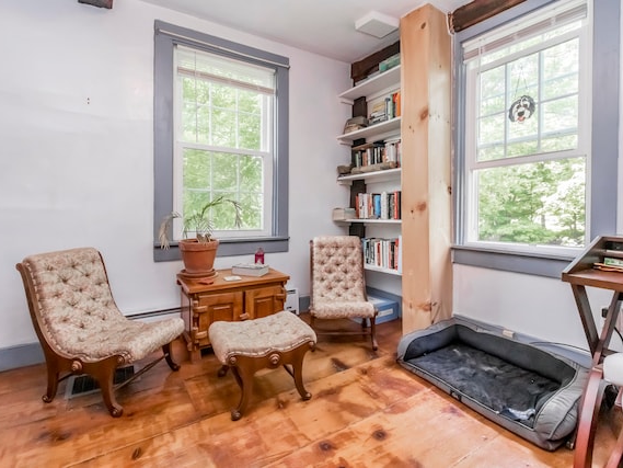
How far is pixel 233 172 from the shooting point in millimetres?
3143

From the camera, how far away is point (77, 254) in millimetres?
2167

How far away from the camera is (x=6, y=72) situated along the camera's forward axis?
88.8 inches

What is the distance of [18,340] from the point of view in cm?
234

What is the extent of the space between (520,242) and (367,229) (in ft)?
5.06

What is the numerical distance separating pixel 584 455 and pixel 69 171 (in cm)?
328

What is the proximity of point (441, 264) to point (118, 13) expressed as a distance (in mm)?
3152

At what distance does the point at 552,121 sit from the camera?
87.1 inches

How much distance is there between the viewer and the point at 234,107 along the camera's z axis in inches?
124

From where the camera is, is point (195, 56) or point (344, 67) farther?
point (344, 67)

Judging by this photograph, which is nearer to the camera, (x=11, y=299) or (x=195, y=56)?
(x=11, y=299)

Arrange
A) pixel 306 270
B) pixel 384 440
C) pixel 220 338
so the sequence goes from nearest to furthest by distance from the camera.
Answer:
1. pixel 384 440
2. pixel 220 338
3. pixel 306 270

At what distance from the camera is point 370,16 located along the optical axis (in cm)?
271

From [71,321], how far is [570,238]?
312 cm

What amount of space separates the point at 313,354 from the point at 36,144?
95.2 inches

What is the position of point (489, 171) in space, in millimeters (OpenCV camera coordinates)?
(1397, -488, 2611)

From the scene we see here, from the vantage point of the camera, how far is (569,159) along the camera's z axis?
2.14 metres

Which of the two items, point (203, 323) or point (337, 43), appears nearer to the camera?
point (203, 323)

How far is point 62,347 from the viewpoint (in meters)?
1.81

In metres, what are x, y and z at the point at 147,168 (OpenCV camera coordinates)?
(-1.30, -0.52, 2.71)

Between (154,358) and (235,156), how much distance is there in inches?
71.3

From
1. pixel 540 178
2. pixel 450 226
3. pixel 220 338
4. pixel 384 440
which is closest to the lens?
pixel 384 440

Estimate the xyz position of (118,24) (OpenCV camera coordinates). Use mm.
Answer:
(-1447, -1573, 2571)
